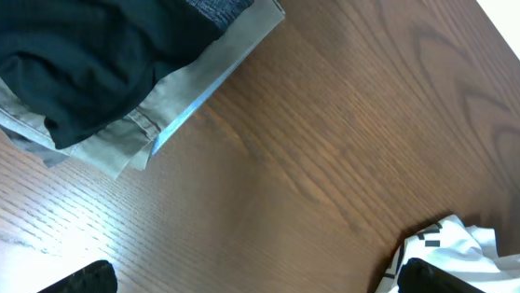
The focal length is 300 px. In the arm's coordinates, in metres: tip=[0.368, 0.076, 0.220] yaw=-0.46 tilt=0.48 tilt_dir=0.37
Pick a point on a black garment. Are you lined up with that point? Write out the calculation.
Black garment: pixel (81, 54)
Spot straight below the gripper: (182, 178)
Gap right in the image ≈ -0.074 m
Gap up in the image ≈ 0.097 m
Image right, in the arm's axes = (cos(yaw), sin(yaw)) = (cos(-0.46), sin(-0.46)) = (0.896, -0.444)
Image up, in the arm's axes = (-sin(yaw), cos(yaw)) = (0.444, 0.896)
Move = gap right * image right + gap up * image up = -0.074 * (0.896, -0.444) + 0.097 * (0.444, 0.896) = (-0.023, 0.120) m
New position = tip + move = (0.368, 0.076) + (-0.023, 0.120) = (0.345, 0.196) m
Distance to move = sqrt((-0.023)^2 + 0.120^2) = 0.122 m
Lined up (within 0.02 m)? 0.122 >= 0.02, so no
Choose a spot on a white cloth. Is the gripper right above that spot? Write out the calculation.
White cloth: pixel (456, 247)
Spot straight below the gripper: (182, 178)
Gap right in the image ≈ 0.358 m
Gap up in the image ≈ -0.104 m
Image right, in the arm's axes = (cos(yaw), sin(yaw)) = (cos(-0.46), sin(-0.46)) = (0.896, -0.444)
Image up, in the arm's axes = (-sin(yaw), cos(yaw)) = (0.444, 0.896)
Move = gap right * image right + gap up * image up = 0.358 * (0.896, -0.444) + (-0.104) * (0.444, 0.896) = (0.275, -0.252) m
New position = tip + move = (0.368, 0.076) + (0.275, -0.252) = (0.643, -0.176) m
Distance to move = sqrt(0.275^2 + (-0.252)^2) = 0.373 m
Lined up (within 0.02 m)? 0.373 >= 0.02, so no
